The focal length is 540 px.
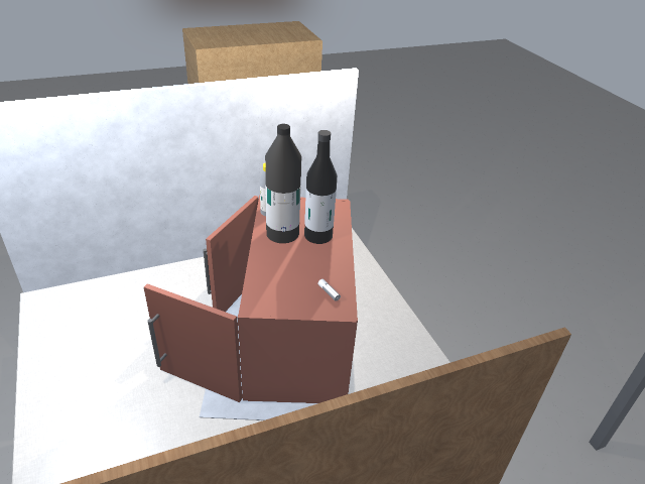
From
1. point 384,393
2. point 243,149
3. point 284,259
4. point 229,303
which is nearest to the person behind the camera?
point 384,393

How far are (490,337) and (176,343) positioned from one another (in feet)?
6.160

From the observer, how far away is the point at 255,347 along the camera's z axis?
4.130ft

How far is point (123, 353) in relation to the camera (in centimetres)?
148.8

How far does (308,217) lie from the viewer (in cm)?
138.6

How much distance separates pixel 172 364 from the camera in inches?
55.20

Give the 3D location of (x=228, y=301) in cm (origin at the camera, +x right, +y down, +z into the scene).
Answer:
(-28.2, 17.9, 162.0)

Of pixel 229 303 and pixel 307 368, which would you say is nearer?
pixel 307 368

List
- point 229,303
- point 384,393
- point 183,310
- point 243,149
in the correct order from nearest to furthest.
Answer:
point 384,393 < point 183,310 < point 229,303 < point 243,149

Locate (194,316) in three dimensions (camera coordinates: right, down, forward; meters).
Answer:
(-0.295, 0.170, 1.245)

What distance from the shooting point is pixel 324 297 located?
4.143ft

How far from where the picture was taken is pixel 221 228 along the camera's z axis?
145.5cm

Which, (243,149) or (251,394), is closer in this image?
(251,394)

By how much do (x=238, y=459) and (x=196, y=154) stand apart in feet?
3.444

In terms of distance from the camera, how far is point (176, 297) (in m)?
1.238

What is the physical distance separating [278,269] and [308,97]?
0.658 metres

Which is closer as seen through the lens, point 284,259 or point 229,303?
point 284,259

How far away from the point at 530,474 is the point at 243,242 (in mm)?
1531

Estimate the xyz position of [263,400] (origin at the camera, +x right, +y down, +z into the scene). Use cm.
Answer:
(-15.0, 40.5, 138.3)

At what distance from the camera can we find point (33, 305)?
161.4cm

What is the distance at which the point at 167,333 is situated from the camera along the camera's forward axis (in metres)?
1.329

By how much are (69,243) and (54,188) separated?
204 mm

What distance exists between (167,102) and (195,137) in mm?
139
